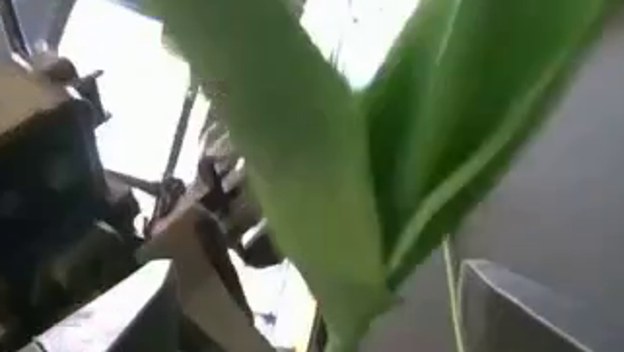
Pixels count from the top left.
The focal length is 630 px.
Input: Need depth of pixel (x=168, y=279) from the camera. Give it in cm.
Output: ~9.4 centimetres.
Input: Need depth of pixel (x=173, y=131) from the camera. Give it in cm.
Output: ~360.4 centimetres.
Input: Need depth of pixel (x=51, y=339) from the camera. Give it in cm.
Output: ~7.0 centimetres.
